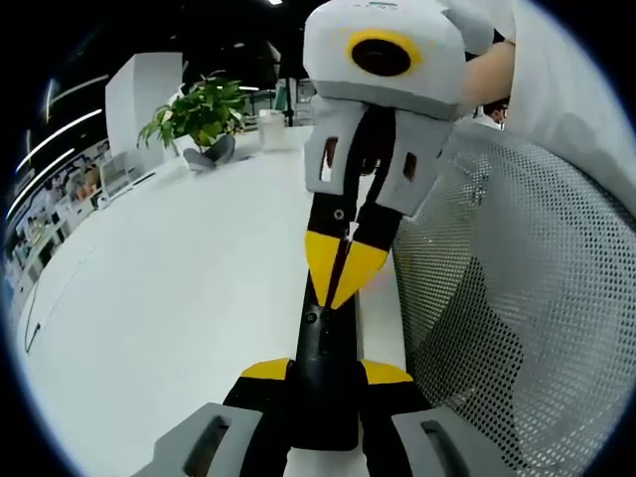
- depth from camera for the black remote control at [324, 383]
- Approximately 95 mm.
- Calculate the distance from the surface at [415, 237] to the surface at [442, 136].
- Estimated: 140 mm.
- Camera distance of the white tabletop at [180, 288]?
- Around 173 mm.
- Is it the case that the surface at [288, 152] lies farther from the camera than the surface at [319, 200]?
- Yes.
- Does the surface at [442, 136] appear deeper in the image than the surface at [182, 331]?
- No.
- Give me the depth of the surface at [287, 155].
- The depth is 553 mm.
